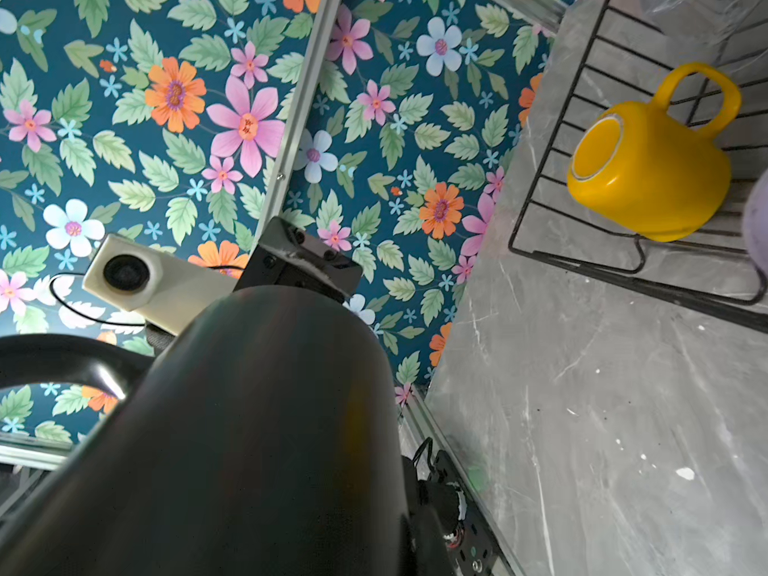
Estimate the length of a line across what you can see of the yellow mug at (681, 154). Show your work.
True span ≈ 11.0 cm
Edges: (605, 112), (730, 182)
Span in pixels = √((730 - 605)² + (182 - 112)²) = 143 px
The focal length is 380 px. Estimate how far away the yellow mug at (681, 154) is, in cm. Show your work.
Depth = focal length × true span / span in pixels = 380 × 11.0 / 143 = 29.2 cm
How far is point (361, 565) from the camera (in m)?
0.07
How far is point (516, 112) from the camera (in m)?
0.77
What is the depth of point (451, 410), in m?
0.67
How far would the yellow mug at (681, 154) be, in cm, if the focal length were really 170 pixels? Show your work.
Depth = focal length × true span / span in pixels = 170 × 11.0 / 143 = 13.1 cm
